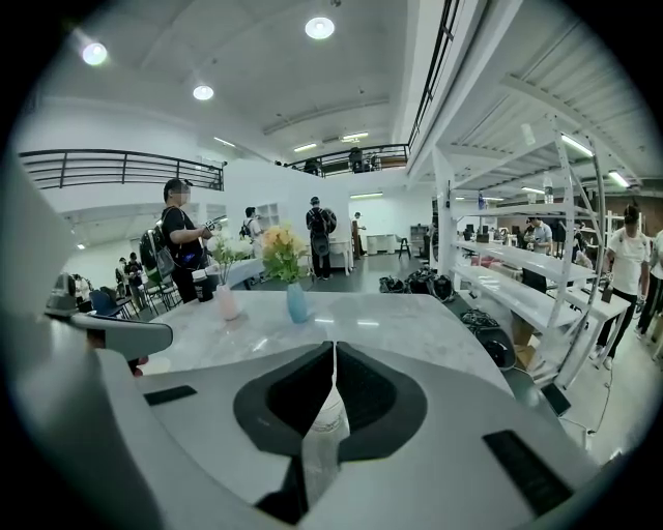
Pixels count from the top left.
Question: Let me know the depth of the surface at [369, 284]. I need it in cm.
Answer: 280.1 cm or so.

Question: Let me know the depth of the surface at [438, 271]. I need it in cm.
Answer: 247.2 cm or so.

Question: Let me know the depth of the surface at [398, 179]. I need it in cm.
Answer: 428.5 cm or so.

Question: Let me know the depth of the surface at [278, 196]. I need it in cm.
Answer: 364.0 cm or so.

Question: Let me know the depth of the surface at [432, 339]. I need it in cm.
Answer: 32.0 cm or so.

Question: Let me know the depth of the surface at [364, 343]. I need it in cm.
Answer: 34.6 cm or so.

